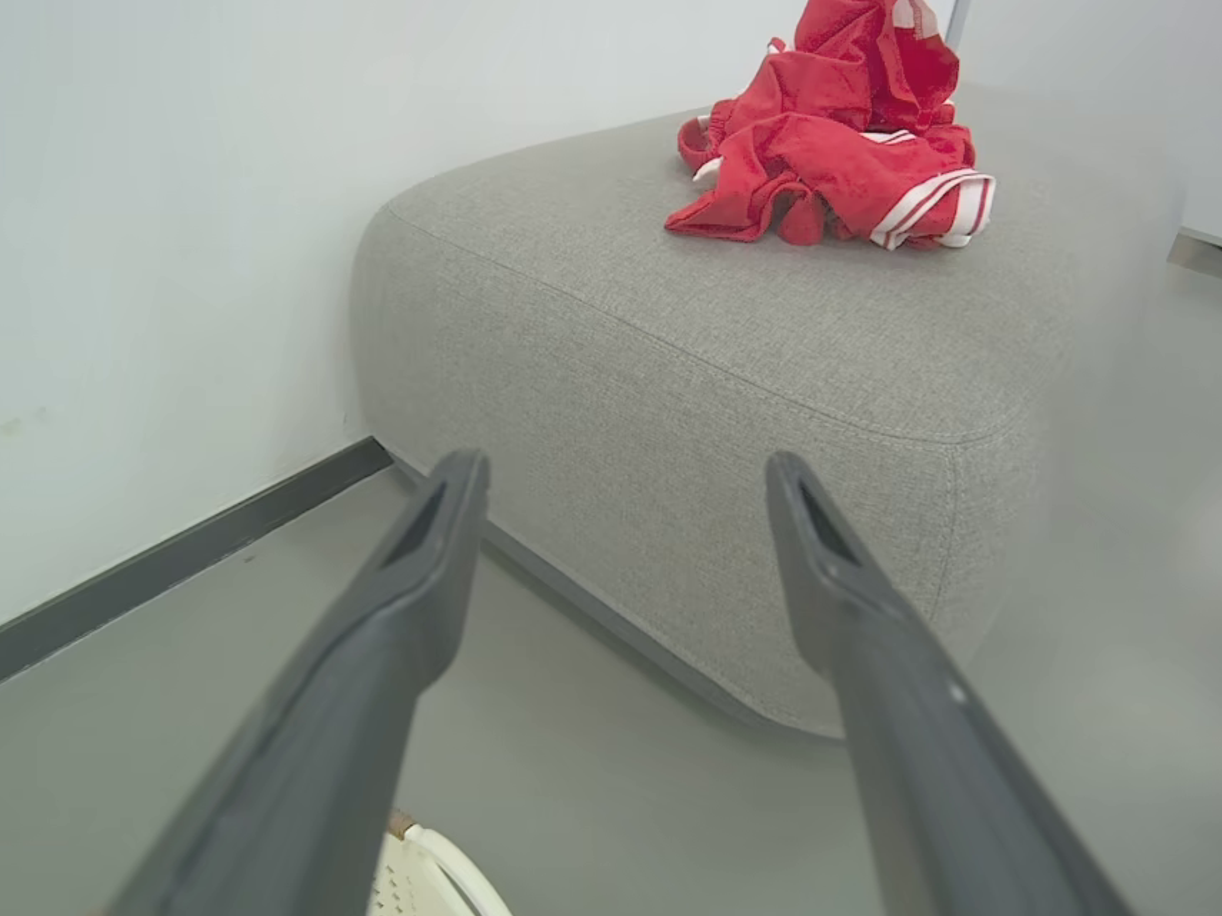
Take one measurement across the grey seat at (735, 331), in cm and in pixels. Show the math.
True span ~ 49.9 cm
Endpoints: (423, 184), (1038, 475)
Span in the image = sqrt((1038 - 423)**2 + (475 - 184)**2) = 680 px
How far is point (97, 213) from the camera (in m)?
0.48
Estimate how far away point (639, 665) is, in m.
0.62
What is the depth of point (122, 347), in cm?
53.9
